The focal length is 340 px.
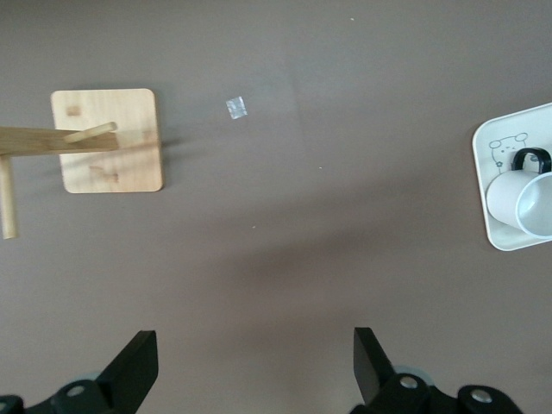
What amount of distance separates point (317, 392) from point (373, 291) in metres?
0.22

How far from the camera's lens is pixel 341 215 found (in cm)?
54.7

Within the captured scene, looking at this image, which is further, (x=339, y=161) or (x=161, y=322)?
(x=161, y=322)

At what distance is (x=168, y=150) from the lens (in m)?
0.53

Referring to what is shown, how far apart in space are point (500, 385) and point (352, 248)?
1.260ft

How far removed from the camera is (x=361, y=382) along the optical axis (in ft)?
0.45

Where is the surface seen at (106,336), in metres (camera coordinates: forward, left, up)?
(0.597, 0.310, -0.227)

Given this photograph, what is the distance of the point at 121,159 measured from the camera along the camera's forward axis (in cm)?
52.3

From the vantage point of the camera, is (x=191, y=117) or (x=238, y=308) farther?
(x=238, y=308)

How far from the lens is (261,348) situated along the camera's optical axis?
0.60 meters

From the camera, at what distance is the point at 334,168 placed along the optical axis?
532 millimetres

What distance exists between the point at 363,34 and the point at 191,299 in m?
0.51

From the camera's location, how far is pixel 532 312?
0.58 meters

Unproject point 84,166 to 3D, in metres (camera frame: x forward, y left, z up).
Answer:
(0.527, 0.309, 0.070)

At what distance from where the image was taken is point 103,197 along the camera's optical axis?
21.54 inches

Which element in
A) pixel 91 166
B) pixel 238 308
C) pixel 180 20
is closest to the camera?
pixel 180 20

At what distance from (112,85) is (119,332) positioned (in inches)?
16.55

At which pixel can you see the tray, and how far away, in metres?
(509, 146), 0.522 metres
